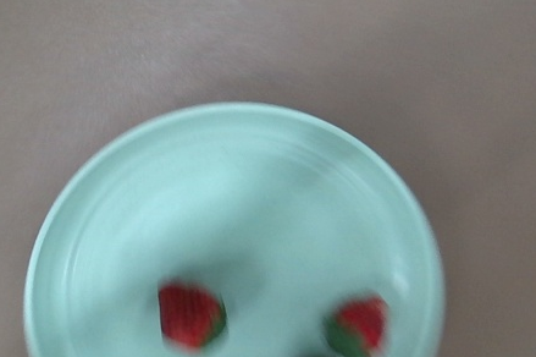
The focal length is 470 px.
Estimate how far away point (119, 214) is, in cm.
22.8
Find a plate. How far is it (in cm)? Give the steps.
Position in the image: (195, 187)
Opposite edges: (23, 307), (443, 295)
Apparent size = sqrt((443 - 23)**2 + (307 - 295)**2) = 420 px
Actual size ~ 20.0 cm
Distance = focal length * actual size / apparent size = 470 * 20.0 / 420 = 22.4 cm
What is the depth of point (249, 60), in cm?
22.7
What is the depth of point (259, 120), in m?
0.213
